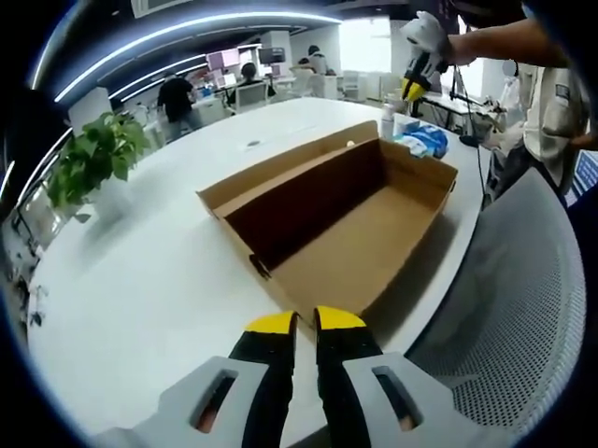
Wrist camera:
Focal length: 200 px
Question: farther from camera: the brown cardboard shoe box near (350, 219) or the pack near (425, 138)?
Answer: The pack

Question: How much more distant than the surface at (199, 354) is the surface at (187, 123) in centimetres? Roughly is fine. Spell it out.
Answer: One hundred ninety-nine centimetres

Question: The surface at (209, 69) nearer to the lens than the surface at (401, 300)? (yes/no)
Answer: No

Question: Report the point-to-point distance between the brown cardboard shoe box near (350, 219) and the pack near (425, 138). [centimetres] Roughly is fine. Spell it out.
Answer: Thirty-six centimetres

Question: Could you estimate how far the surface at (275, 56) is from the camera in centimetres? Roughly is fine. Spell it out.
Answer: Two hundred sixty-eight centimetres

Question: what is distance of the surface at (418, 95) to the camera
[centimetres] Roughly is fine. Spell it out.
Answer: Twenty-eight centimetres

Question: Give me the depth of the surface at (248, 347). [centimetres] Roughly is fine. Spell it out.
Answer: Seven centimetres

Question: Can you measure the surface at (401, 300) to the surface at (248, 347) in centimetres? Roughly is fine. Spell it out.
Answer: Nineteen centimetres

